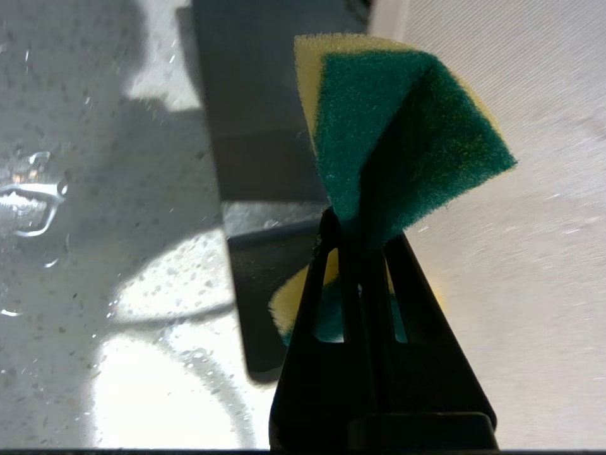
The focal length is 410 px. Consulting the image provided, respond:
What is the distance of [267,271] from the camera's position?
0.238 metres

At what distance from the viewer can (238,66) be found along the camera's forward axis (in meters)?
0.204

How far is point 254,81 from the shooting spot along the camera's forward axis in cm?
20.8

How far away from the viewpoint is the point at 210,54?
19.9 cm

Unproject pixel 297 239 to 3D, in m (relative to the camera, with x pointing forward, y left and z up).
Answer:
(0.240, 0.003, -0.007)

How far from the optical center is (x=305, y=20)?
210mm

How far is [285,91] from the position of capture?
21.3 centimetres

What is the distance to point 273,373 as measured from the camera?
257 mm

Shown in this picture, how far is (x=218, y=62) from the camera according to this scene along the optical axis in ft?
0.657

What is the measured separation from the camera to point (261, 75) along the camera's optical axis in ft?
0.686
